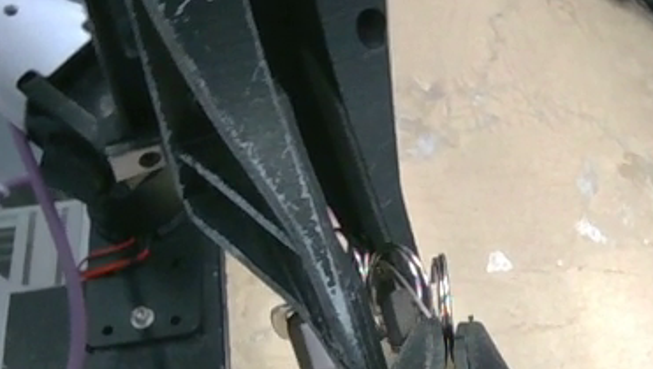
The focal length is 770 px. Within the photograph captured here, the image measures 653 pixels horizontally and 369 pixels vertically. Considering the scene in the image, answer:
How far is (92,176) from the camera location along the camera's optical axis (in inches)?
17.05

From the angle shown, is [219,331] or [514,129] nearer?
[219,331]

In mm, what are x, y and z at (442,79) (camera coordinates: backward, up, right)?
(-600, 83, 93)

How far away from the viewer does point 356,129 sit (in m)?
0.18

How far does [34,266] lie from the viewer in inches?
20.84

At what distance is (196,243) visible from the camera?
524 millimetres

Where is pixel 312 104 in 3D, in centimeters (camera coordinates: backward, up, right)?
(-18.7, 1.9, -0.3)

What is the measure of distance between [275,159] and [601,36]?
519 mm

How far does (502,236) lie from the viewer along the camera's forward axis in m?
0.52

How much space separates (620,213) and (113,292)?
34.2 centimetres

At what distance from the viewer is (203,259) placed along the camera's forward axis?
0.52 meters

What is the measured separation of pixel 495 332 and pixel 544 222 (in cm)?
9.1

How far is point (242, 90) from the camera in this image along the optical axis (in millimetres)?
167

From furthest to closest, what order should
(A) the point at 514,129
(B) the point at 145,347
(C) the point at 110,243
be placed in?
(A) the point at 514,129, (C) the point at 110,243, (B) the point at 145,347

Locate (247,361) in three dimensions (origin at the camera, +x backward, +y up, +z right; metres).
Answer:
(-0.486, -0.108, -0.046)

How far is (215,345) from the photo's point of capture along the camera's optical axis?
491 millimetres

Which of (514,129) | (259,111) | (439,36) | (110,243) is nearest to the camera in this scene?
(259,111)

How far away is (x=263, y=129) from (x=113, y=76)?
55 millimetres

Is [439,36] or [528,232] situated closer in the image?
[528,232]

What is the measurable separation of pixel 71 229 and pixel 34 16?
0.16 meters

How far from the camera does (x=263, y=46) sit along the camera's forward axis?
0.603 ft

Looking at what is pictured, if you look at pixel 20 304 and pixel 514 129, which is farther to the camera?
pixel 514 129

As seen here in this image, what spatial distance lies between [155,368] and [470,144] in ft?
0.86
